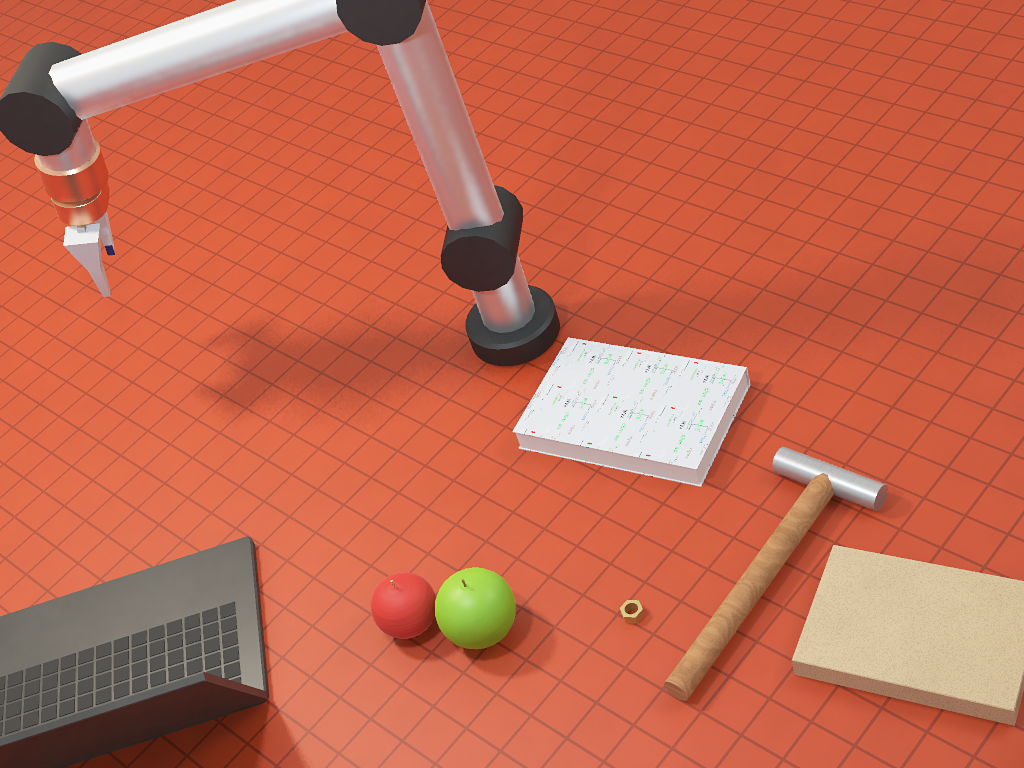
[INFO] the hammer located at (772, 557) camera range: 1.39m
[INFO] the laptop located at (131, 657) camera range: 1.51m
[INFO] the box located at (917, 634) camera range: 1.30m
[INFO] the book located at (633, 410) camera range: 1.56m
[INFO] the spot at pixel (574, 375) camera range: 1.61m
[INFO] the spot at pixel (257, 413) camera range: 1.74m
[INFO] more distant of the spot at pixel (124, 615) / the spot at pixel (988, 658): the spot at pixel (124, 615)
